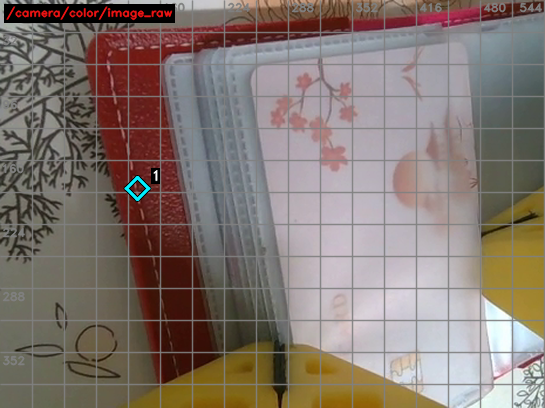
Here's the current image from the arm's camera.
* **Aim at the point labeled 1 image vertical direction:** up
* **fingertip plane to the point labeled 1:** 0.7 centimeters
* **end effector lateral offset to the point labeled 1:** left by 2.6 centimeters
